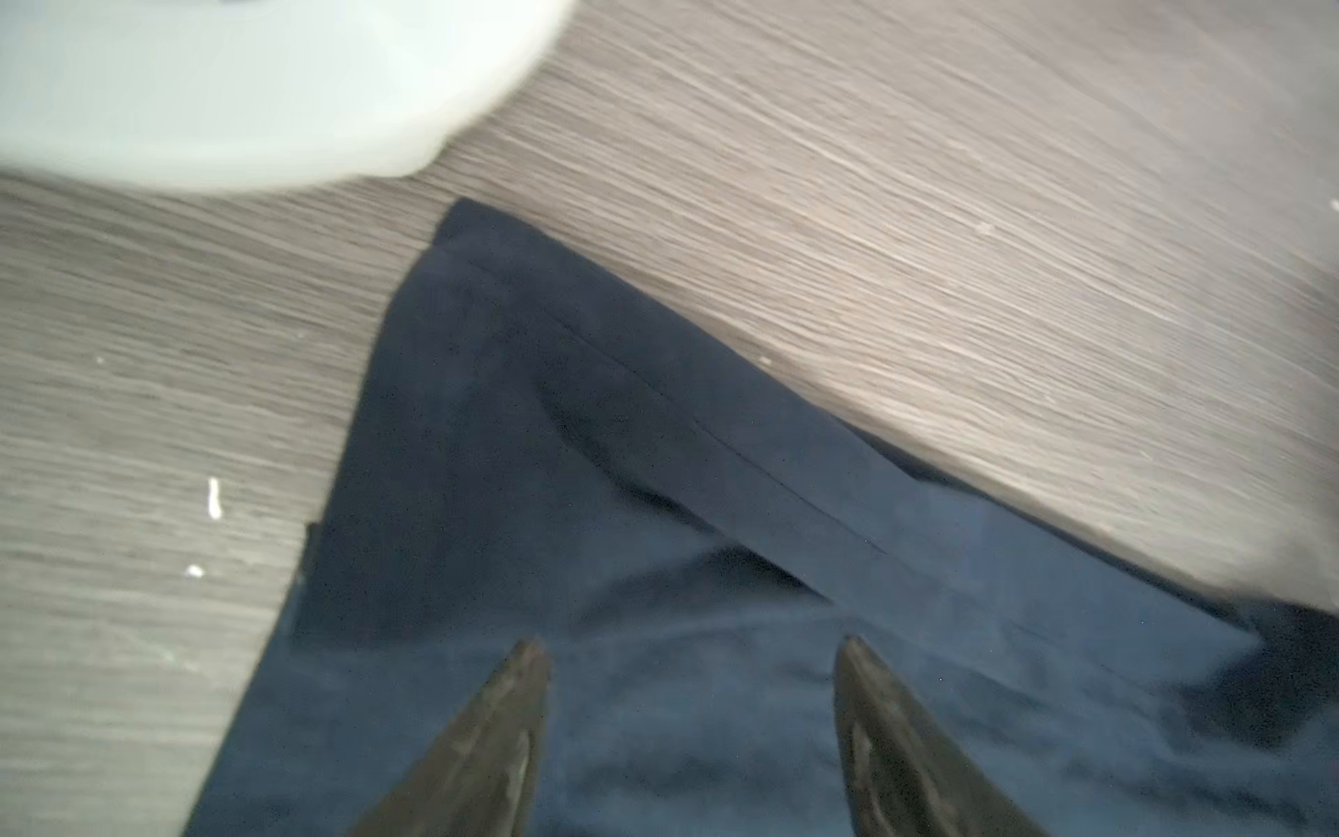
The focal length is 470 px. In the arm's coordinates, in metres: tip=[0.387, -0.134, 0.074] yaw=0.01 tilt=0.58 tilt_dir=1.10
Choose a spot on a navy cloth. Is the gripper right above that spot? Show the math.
Navy cloth: at (593, 489)
Where the gripper would land: (622, 586)
Offset right in the image ≈ -0.010 m
Offset up in the image ≈ 0.028 m
Image right, in the arm's axes = (cos(yaw), sin(yaw)) = (cos(0.01), sin(0.01)) = (1.000, 0.010)
Image up, in the arm's axes = (-sin(yaw), cos(yaw)) = (-0.010, 1.000)
Move = offset right × image right + offset up × image up = -0.010 × (1.000, 0.010) + 0.028 × (-0.010, 1.000) = (-0.010, 0.028) m
Target = tip + move = (0.387, -0.134) + (-0.010, 0.028) = (0.377, -0.106) m
Distance to move = √((-0.010)² + 0.028²) = 0.030 m
Lined up (within 0.02 m)? 0.030 ≥ 0.02, so no
